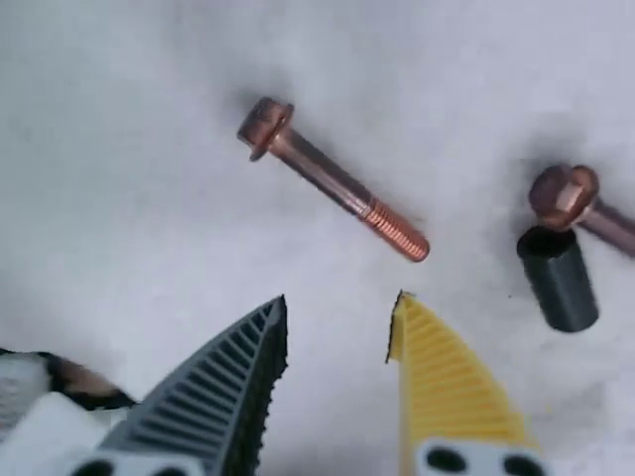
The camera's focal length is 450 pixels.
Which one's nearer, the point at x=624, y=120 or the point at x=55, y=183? point at x=624, y=120
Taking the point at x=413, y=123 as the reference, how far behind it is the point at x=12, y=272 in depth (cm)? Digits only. 4.7
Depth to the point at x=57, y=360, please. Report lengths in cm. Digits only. 21.7
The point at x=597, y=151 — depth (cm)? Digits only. 14.3
